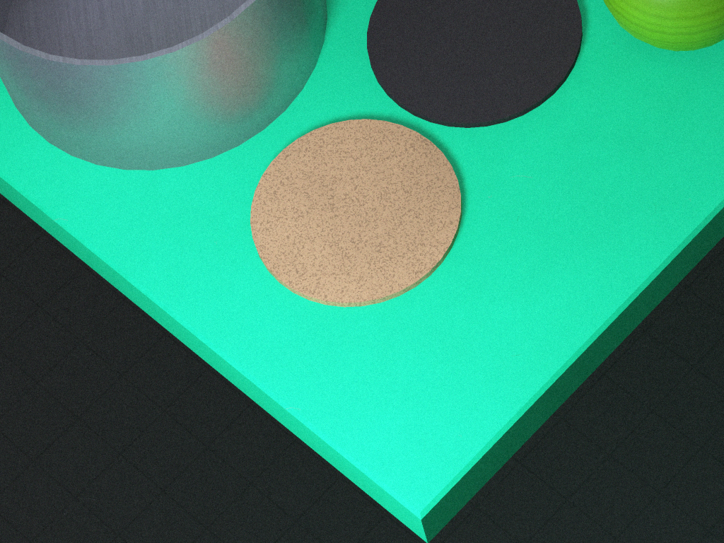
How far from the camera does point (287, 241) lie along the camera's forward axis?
1268 millimetres

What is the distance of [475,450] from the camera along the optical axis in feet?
3.958

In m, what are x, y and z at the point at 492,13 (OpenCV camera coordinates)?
(0.063, -0.125, 1.315)

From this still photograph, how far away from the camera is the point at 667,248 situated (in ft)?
4.079

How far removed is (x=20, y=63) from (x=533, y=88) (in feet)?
0.796

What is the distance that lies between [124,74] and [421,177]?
15.0 centimetres

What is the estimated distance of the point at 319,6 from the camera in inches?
51.47

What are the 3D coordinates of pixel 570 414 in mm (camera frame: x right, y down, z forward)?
(163, 112, 2116)

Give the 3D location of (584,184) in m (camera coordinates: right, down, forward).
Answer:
(0.104, -0.040, 1.266)

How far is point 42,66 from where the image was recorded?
1235mm

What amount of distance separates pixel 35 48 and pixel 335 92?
0.505ft

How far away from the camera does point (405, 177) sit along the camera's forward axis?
1277 millimetres

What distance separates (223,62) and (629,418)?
36.61 inches

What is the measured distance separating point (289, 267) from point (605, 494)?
86.4cm

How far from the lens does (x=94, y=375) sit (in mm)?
2192

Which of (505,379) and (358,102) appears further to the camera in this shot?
(358,102)

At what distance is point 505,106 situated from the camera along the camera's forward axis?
1288mm

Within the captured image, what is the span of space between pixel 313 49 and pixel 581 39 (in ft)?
0.423

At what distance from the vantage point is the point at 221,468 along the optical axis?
2.135 m
